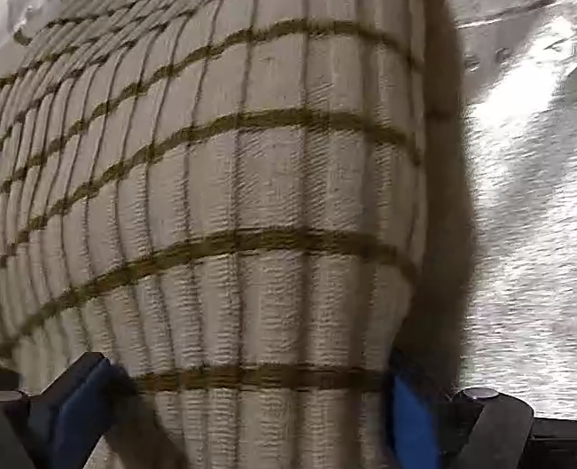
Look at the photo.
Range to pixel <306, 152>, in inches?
5.0 inches

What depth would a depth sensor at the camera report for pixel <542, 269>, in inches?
5.5 inches

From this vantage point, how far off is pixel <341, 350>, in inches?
4.6 inches

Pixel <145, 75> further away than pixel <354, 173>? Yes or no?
yes

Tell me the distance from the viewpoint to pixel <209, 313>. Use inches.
4.9 inches

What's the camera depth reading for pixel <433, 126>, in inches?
6.7 inches

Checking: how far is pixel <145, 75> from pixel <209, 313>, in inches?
2.8 inches

